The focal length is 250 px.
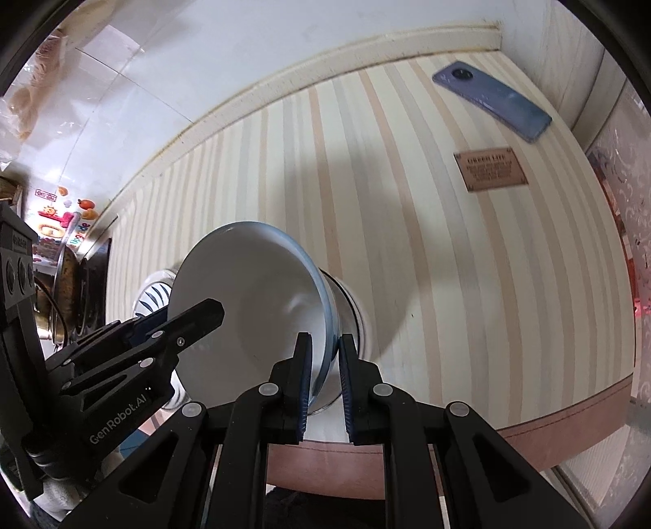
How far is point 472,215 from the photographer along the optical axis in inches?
7.74

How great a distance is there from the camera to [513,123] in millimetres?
179

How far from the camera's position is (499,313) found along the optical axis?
0.177m

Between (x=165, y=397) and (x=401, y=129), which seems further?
(x=401, y=129)

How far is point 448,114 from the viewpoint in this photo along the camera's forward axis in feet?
0.707

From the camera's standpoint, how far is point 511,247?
17.9 cm

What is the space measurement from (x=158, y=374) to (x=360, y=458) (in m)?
0.209

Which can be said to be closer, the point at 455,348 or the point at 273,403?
the point at 273,403

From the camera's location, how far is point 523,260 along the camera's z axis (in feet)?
0.565

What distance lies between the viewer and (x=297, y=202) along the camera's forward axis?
27.1 cm

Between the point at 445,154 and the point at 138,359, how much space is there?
292 millimetres

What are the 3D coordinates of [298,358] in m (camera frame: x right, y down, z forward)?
(-0.010, 0.032, 0.094)

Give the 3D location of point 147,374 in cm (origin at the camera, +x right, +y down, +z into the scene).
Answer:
(-7.0, 3.9, 7.6)

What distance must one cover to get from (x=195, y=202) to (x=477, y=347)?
0.412 m

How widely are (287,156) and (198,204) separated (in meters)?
0.162

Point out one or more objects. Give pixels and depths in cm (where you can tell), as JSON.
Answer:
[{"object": "brown label", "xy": [490, 169], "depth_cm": 19.3}, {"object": "blue phone", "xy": [492, 101], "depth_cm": 18.9}, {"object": "dark pan", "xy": [73, 285]}]

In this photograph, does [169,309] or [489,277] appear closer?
[169,309]

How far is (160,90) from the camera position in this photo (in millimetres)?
246
